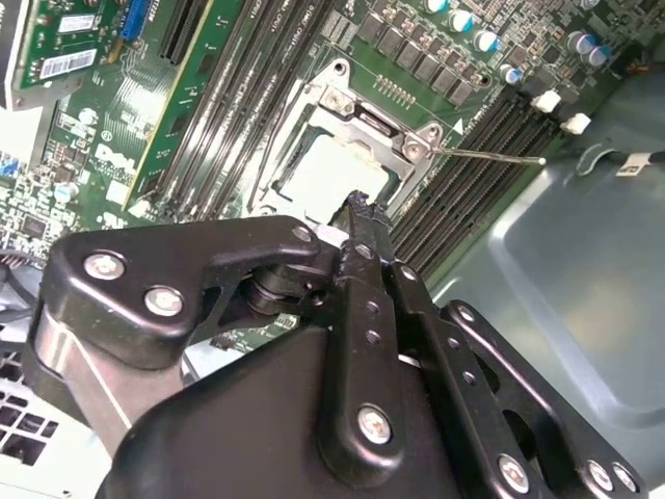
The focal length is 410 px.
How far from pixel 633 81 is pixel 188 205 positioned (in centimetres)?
22.7

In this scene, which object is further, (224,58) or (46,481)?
(46,481)

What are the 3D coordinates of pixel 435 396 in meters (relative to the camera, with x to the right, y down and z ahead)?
(0.021, 0.030, 0.082)

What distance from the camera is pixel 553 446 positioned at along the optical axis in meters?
0.087

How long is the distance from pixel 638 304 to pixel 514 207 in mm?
92

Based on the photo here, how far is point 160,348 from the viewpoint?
6.6cm

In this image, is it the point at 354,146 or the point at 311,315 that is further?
the point at 354,146

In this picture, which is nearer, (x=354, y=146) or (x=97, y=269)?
(x=97, y=269)

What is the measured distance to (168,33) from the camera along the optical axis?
0.176 meters

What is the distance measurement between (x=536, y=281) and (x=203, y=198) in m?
0.172

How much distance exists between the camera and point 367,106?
0.195 m

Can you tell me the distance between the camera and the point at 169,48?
17.9 centimetres

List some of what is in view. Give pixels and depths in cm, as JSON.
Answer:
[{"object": "cpu cover", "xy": [358, 116], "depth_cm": 19.7}]

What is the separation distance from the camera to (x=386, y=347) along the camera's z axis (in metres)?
0.082

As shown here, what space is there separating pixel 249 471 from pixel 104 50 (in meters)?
0.175

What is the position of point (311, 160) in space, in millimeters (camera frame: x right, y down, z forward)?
(-10, -43, 205)

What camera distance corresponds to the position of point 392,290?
0.119 m

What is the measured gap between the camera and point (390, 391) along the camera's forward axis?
71 millimetres
